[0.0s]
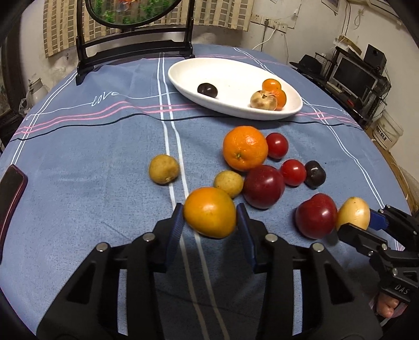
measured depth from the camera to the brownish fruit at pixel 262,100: 21.3cm
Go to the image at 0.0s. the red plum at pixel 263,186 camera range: 12.3cm
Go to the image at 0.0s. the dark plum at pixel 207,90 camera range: 21.7cm
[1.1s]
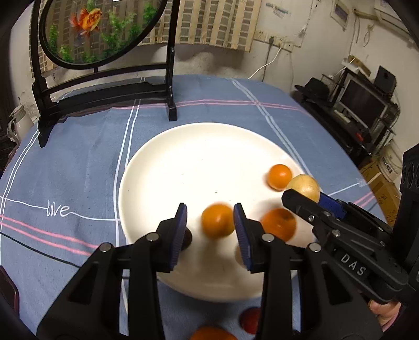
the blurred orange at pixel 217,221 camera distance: 14.7cm
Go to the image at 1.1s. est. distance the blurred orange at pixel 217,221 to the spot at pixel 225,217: 0.8cm
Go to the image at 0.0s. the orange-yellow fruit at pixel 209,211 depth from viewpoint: 10.3cm
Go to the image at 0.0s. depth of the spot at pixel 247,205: 14.2cm
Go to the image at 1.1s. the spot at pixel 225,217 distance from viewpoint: 15.0cm
